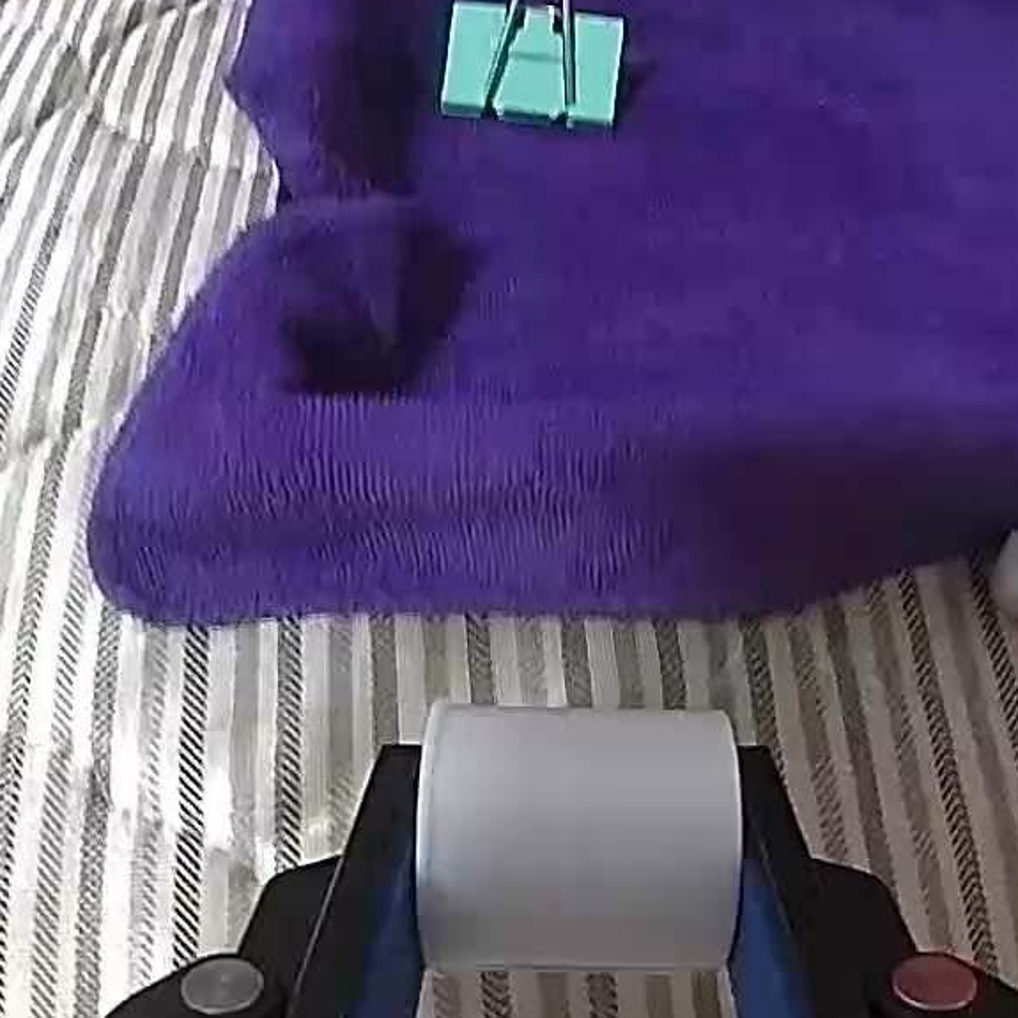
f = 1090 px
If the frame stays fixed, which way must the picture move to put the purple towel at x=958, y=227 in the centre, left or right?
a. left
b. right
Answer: a
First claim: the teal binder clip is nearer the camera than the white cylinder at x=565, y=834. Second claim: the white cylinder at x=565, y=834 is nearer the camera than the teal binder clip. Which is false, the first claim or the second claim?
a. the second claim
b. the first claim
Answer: b
